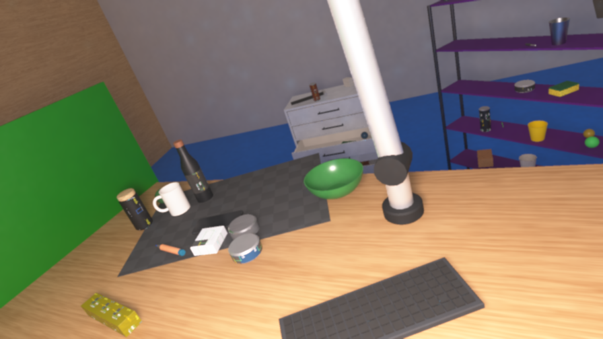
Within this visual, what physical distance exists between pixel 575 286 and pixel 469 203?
0.957ft

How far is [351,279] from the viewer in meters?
0.784

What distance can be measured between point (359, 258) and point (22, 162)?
3.556ft

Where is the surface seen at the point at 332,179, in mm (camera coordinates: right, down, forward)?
(96, 33, 1147)

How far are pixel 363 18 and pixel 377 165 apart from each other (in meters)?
0.313

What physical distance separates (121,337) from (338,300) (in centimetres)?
51.1

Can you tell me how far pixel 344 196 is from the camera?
1038mm

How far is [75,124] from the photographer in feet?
4.292

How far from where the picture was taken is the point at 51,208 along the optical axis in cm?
122.6

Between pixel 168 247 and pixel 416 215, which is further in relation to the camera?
pixel 168 247

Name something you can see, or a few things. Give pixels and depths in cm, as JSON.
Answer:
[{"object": "bowl", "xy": [334, 178], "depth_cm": 114.8}, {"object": "phone", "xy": [216, 221], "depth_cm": 114.1}, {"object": "keyboard", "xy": [388, 307], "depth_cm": 67.6}, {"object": "box", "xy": [112, 314], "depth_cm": 85.6}]

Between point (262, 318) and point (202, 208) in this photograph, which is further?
point (202, 208)

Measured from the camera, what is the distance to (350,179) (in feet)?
3.665

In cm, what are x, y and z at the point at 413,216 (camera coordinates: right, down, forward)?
(26.6, 11.3, 87.2)

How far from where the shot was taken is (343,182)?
112.6 centimetres

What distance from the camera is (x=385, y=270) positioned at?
2.552 feet

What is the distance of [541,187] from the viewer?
85.9 centimetres

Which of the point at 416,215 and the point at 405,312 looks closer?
the point at 405,312
